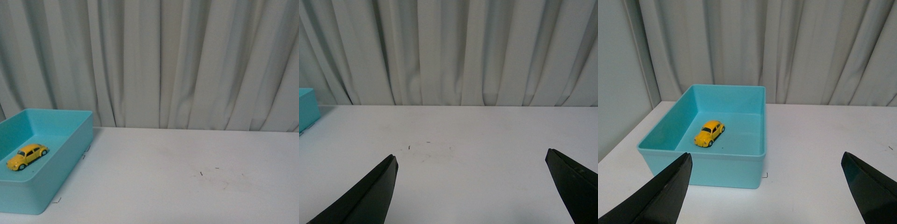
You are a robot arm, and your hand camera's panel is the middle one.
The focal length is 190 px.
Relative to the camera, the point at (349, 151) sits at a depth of 48cm.
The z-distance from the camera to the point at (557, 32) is 51cm.
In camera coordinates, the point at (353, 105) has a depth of 72cm.
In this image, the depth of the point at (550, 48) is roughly 54cm.
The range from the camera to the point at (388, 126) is 58cm.
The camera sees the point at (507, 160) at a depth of 45cm.
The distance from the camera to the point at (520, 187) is 38cm.
